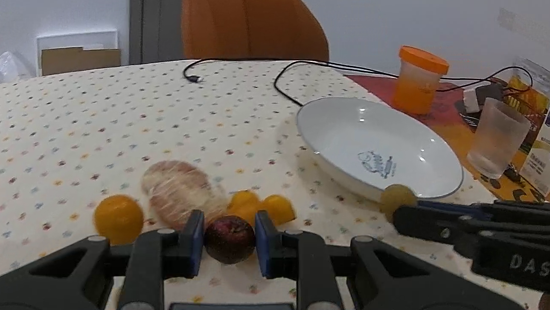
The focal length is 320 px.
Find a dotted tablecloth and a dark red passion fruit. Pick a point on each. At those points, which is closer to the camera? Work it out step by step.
Dotted tablecloth: pixel (64, 130), depth ≈ 34.3 cm
Dark red passion fruit: pixel (229, 239), depth ≈ 12.9 cm
Comparison: 12.9 < 34.3
Closer: dark red passion fruit
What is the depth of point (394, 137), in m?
0.386
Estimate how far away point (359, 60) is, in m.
1.246
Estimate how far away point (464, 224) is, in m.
0.122
